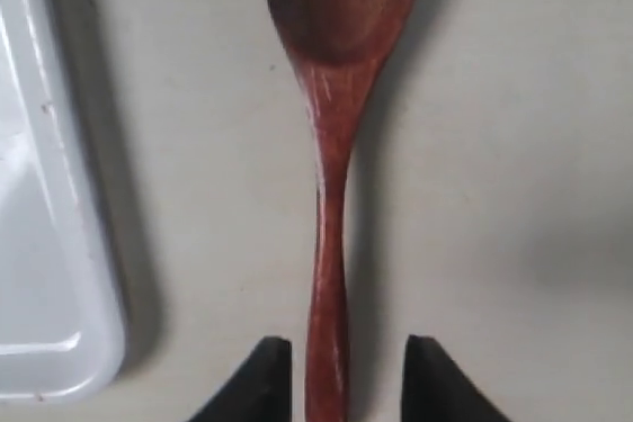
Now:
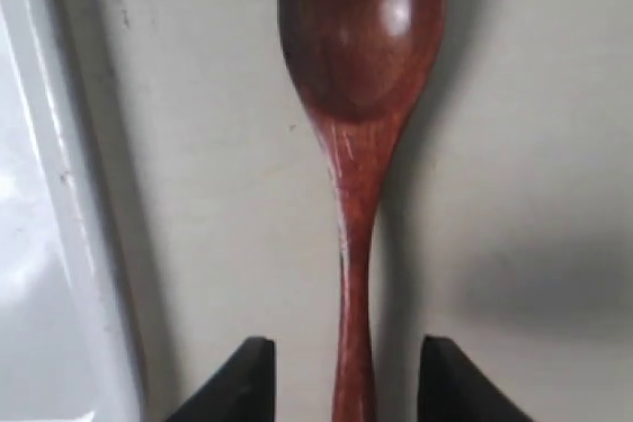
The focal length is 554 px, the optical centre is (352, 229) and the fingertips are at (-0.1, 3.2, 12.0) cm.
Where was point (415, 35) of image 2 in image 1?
out of view
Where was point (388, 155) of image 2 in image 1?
[363, 98]
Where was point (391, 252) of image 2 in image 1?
[364, 189]
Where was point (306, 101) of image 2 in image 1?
[287, 43]
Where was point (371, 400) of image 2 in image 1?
[343, 322]
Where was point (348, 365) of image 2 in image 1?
[323, 291]
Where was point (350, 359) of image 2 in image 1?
[325, 287]
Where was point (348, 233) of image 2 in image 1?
[325, 170]
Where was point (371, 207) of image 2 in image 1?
[346, 146]
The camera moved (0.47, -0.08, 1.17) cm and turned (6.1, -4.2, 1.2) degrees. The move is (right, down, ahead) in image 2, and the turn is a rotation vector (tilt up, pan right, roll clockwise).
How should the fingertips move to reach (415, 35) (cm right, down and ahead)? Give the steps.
Match in image 1: out of view, so can't triangulate
Depth by eye ≈ 13.1 cm
Right of the camera = (x - centre x) × depth / focal length = (415 - 352) × 13.1 / 554 = 1.5 cm
Down from the camera = (y - centre y) × depth / focal length = (35 - 229) × 13.1 / 554 = -4.6 cm
From the fingertips = (right, down, depth) - fingertips = (1.5, -4.6, 13.1) - (-0.1, 3.2, 12.0) = (1.6, -7.8, 1.1) cm
Would the fingertips close on that exact spot? no
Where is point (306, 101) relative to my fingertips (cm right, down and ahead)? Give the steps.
Match in image 1: (287, 43)
Lens distortion: small
With the camera's turn undone = (287, 43) rotated by (-6.1, 4.2, -1.2) degrees = (326, 108)
Shift in x = 326 - 306 = 20 px
Pixels from centre = 326 - 352 = -26 px
Depth = (focal length × move right - pixels from centre × move ahead) / shift = (554 × 0.47 - (-26) × 1.17) / 20 = (260.38 - (-30.42)) / 20 = 290.8 / 20 = 14.5 cm
Right of the camera = (x - centre x) × depth / focal length = (306 - 352) × 14.5 / 554 = -1.2 cm
Down from the camera = (y - centre y) × depth / focal length = (101 - 229) × 14.5 / 554 = -3.4 cm
From the fingertips = (right, down, depth) - fingertips = (-1.2, -3.4, 14.5) - (-0.1, 3.2, 12.0) = (-1.1, -6.6, 2.5) cm
Would the fingertips close on that exact spot? no
